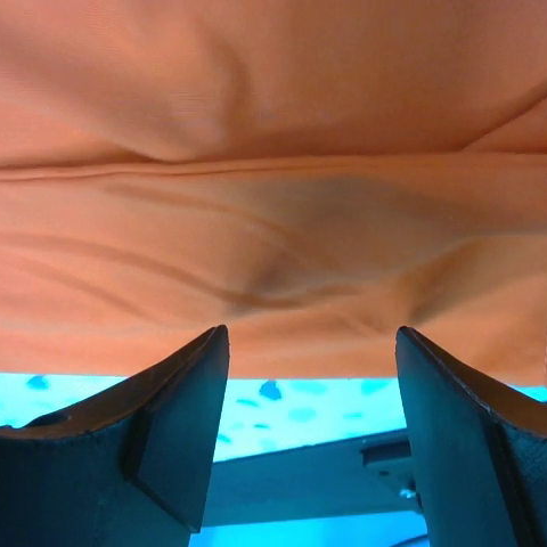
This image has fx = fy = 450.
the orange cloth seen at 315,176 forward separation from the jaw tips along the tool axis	1.4 cm.
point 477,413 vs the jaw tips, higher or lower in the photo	Lower.
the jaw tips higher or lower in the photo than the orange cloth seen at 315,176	Lower.
